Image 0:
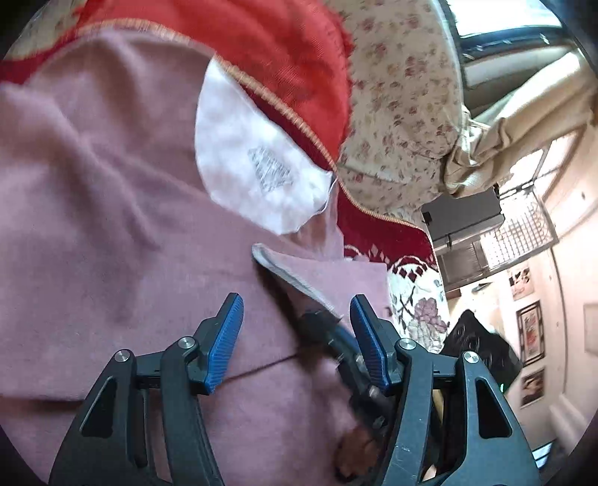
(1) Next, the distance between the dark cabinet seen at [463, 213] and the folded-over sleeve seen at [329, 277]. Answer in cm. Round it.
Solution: My estimate is 118 centimetres.
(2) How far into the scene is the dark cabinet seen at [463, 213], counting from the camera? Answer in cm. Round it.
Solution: It's about 97 centimetres away.
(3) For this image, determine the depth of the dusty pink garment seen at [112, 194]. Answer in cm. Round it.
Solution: That's 9 centimetres.
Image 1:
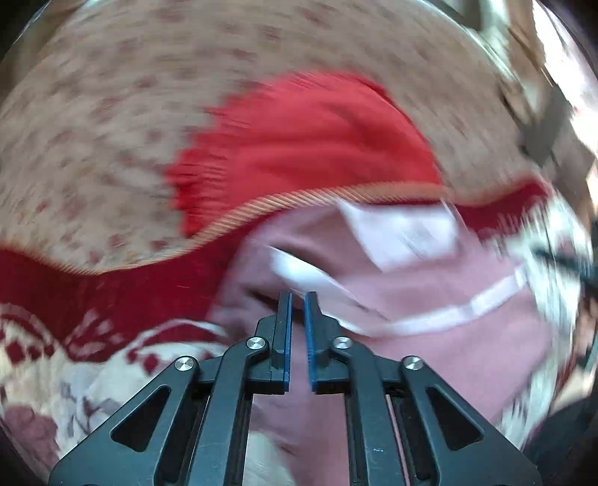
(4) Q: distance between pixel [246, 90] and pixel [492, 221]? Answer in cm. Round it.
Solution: I get 57 centimetres.
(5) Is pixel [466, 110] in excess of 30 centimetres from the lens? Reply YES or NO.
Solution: YES
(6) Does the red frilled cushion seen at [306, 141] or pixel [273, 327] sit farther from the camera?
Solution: The red frilled cushion seen at [306, 141] is more distant.
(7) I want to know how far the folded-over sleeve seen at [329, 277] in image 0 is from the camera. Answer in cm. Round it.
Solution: 18 centimetres, roughly.
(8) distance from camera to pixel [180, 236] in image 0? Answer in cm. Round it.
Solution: Approximately 12 centimetres.
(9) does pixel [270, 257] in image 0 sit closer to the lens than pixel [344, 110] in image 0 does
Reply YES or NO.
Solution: YES
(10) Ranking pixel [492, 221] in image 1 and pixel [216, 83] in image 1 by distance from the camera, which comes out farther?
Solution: Pixel [492, 221] in image 1 is more distant.
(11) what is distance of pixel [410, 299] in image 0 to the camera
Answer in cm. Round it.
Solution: It's roughly 51 centimetres from the lens.
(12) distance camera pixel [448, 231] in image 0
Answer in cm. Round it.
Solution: Somewhere near 105 centimetres.
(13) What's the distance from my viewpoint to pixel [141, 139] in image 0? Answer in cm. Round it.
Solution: 10 centimetres, roughly.
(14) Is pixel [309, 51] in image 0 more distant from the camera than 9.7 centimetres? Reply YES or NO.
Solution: YES
